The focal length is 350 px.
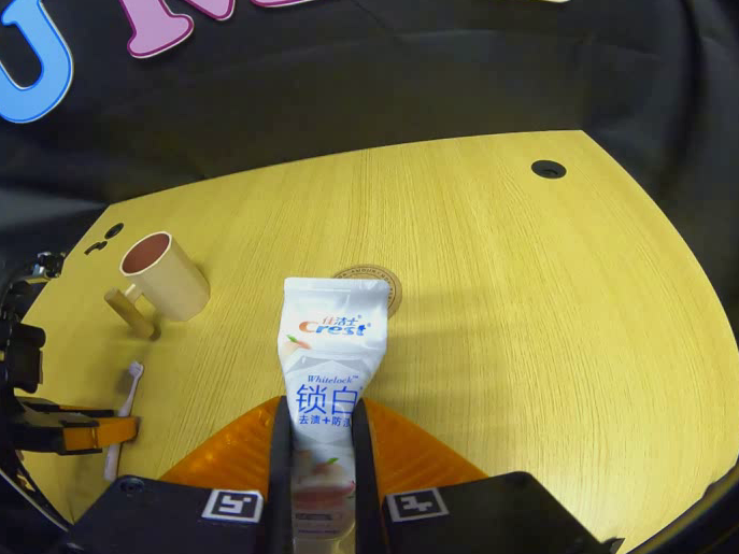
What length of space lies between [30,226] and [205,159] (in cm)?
57.4

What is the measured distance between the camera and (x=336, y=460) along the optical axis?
0.112 metres

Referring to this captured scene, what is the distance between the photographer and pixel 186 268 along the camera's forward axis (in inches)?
14.50

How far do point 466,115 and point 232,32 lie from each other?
0.402m

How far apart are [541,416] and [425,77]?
51.8 cm

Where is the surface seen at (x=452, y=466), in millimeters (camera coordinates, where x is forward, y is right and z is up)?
(92, 28, -68)

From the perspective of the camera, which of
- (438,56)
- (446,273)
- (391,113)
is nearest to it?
(446,273)

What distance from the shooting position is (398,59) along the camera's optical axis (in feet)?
1.360

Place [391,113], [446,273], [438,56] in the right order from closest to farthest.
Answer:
[446,273]
[438,56]
[391,113]

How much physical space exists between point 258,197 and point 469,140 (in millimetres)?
404

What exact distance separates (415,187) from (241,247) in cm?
28.0

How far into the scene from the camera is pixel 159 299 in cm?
35.6

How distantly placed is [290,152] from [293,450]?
59.2 centimetres

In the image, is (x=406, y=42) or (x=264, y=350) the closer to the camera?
(x=264, y=350)

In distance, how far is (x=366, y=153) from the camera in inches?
24.11

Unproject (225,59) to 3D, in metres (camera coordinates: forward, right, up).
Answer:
(0.382, -0.201, 0.364)

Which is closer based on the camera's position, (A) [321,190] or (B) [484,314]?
(B) [484,314]

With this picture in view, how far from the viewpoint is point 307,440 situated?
118mm

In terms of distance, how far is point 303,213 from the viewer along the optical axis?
1.673ft

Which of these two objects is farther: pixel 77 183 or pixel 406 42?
pixel 77 183

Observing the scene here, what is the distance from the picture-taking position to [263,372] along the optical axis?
0.320m

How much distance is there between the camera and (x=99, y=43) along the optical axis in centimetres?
28.5

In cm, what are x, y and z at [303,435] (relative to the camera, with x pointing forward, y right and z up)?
(12.0, -2.3, -7.0)
